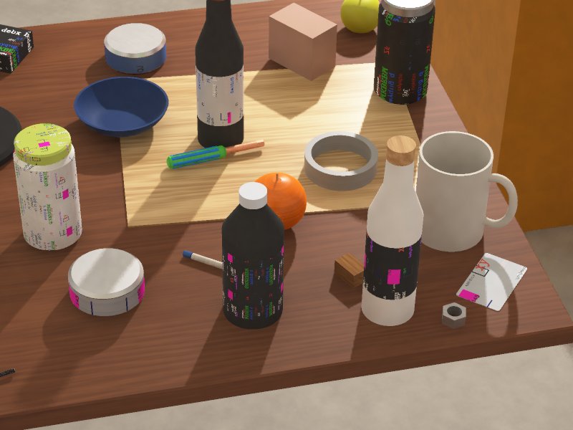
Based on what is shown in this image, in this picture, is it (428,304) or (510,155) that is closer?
(428,304)

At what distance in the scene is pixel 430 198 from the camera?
5.502ft

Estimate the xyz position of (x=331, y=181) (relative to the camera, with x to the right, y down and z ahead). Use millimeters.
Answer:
(56, -41, 1789)

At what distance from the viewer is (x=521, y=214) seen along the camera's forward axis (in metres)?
3.026

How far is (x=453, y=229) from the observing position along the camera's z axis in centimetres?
169.2

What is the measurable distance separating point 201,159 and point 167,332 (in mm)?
301

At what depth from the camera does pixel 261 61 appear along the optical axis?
2021 millimetres

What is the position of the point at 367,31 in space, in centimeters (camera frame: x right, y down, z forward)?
(11.6, -26.2, 206.4)

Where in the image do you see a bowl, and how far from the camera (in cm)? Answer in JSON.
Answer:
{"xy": [121, 106], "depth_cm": 192.1}

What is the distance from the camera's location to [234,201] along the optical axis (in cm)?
177.7

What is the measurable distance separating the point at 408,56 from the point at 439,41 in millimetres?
1333

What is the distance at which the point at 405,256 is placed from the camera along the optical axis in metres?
1.552

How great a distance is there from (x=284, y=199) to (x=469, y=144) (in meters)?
0.229

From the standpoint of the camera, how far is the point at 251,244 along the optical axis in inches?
60.28

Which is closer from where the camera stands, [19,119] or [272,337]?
[272,337]

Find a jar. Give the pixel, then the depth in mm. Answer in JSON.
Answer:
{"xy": [47, 186], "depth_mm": 1635}

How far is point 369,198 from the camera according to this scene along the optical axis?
1.786 m

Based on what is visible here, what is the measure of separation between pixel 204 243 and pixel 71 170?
18.5 centimetres

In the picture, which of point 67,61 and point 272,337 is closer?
point 272,337
